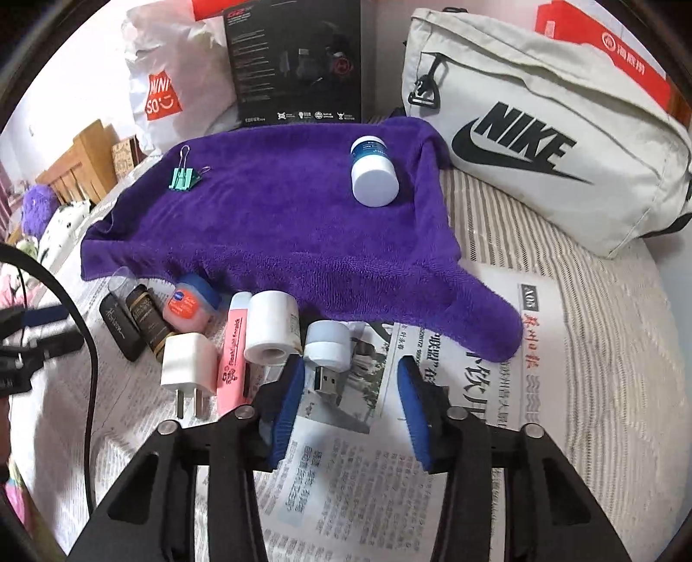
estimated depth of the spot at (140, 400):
11.9 cm
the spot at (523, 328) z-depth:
13.9 cm
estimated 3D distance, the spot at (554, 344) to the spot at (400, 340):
10.1 cm
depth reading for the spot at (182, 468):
4.9 cm
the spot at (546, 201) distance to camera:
19.3 cm
